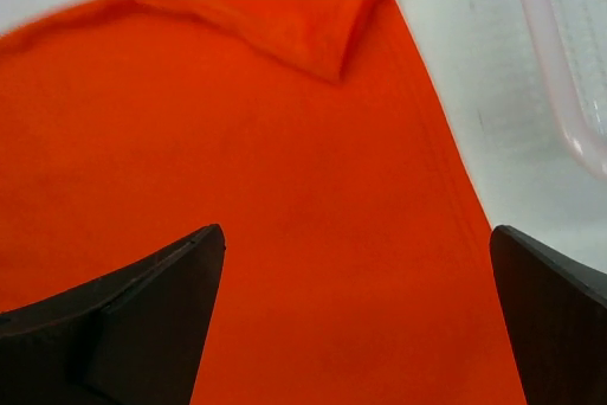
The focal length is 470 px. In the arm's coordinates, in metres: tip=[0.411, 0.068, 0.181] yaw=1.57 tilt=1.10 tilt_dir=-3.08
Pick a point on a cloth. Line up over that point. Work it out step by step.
Cloth: at (340, 32)
Going straight down, the gripper lands at: (390, 262)
Error right in the image ≈ -0.032 m
Error up in the image ≈ 0.162 m
Image right, in the arm's axes = (cos(yaw), sin(yaw)) = (cos(1.57), sin(1.57)) = (0.001, 1.000)
Image up, in the arm's axes = (-sin(yaw), cos(yaw)) = (-1.000, 0.001)
Move = error right × image right + error up × image up = -0.032 × (0.001, 1.000) + 0.162 × (-1.000, 0.001) = (-0.162, -0.032) m
Goal = tip + move = (0.411, 0.068) + (-0.162, -0.032) = (0.249, 0.036) m
Distance to move = √((-0.162)² + (-0.032)²) = 0.165 m
Lined up already (within 0.02 m)? 0.165 ≥ 0.02, so no
